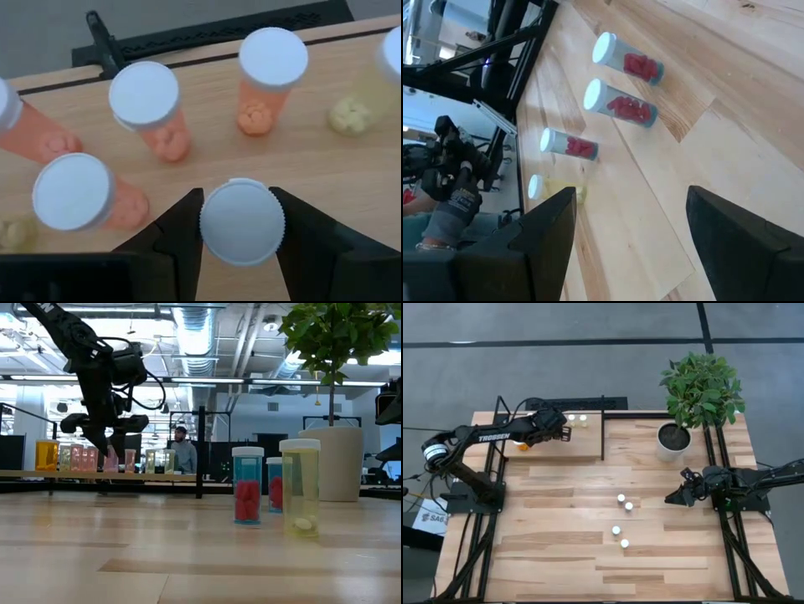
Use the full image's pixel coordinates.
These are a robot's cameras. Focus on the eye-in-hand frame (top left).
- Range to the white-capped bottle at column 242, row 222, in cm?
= 8.5
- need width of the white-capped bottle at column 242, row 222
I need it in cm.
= 2.7
